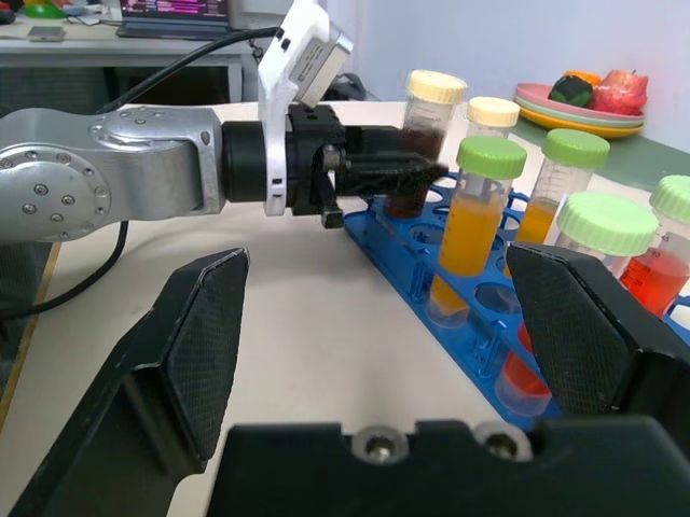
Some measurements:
- camera range to pixel (270,283): 28.8 centimeters
- pixel (159,406) vs pixel (304,397) closest: pixel (159,406)
- true distance pixel (304,397) to pixel (345,142): 14.8 centimeters
- true distance pixel (98,189) to pixel (270,283): 11.8 centimeters
- depth order pixel (345,142) vs pixel (98,189) - farther: pixel (345,142)
- estimated depth of pixel (36,339): 23.8 centimeters
